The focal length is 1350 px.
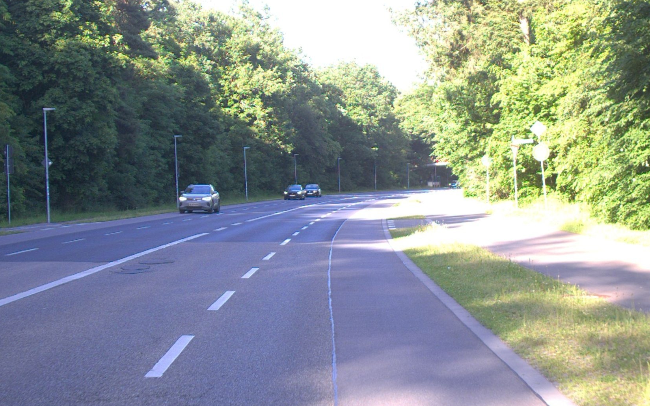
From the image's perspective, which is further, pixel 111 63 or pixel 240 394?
pixel 111 63

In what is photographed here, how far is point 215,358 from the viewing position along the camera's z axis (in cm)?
1231

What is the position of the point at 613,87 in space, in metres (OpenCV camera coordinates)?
(8.05, -3.21, 37.76)

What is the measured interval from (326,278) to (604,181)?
17.8 metres

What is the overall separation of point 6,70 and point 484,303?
52.8 m

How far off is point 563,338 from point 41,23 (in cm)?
5885

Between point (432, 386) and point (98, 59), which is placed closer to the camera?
point (432, 386)

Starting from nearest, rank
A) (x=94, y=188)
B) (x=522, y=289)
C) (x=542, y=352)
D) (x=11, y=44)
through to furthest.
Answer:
(x=542, y=352) → (x=522, y=289) → (x=11, y=44) → (x=94, y=188)

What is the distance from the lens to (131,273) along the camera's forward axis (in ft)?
81.1

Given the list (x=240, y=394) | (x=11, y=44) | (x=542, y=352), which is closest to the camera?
(x=240, y=394)

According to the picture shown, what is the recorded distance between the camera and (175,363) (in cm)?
1191

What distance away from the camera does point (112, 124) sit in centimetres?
7246

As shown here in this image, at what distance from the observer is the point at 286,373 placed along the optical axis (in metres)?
11.4

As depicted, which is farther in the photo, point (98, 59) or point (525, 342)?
point (98, 59)

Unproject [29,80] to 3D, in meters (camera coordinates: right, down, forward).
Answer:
(-15.24, -6.31, 69.50)

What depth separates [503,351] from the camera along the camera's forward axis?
43.0 ft

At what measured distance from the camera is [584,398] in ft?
33.0

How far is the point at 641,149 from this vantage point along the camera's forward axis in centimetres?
3633

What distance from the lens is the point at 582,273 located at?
76.4ft

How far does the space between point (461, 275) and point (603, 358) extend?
11.3 m

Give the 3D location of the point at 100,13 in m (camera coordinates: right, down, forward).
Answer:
(-12.00, -10.10, 72.08)

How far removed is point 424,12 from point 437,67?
306cm

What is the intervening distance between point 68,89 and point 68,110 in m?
1.38
